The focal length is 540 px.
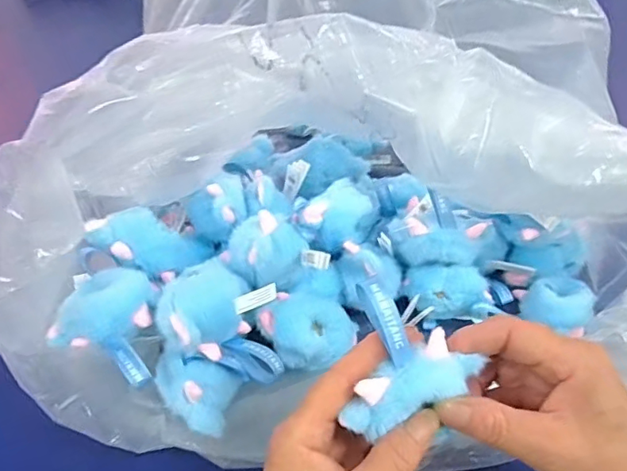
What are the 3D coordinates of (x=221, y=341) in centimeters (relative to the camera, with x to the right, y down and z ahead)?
(-5.7, 6.7, 33.5)

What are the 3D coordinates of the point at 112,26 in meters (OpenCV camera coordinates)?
(-0.297, -0.307, 0.858)

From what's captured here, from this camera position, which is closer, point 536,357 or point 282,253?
point 536,357

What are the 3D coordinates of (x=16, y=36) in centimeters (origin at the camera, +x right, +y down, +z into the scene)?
(-43.5, -28.9, 86.0)

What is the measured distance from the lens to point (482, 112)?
0.336 metres

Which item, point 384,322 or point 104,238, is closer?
point 384,322

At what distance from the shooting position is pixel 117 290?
13.65 inches

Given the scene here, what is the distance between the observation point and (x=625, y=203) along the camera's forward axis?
1.046 ft

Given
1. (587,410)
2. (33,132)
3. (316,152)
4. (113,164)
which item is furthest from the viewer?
(316,152)

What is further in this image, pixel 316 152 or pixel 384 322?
pixel 316 152

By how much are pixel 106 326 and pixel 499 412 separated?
234mm

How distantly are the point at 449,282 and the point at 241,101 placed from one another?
190mm

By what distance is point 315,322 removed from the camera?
0.366 m

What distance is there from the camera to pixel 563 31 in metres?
0.414

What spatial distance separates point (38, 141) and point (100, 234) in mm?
70

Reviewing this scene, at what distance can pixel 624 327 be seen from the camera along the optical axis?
31.8 centimetres

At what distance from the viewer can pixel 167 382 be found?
0.331 meters

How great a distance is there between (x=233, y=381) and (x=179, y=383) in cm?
3.3

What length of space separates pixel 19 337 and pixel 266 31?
0.235 metres

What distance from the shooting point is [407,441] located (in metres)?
0.233

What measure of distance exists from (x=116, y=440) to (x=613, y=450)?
0.264 m

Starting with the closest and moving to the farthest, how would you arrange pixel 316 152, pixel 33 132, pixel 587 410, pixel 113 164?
pixel 587 410 → pixel 33 132 → pixel 113 164 → pixel 316 152

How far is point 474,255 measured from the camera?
0.386 m
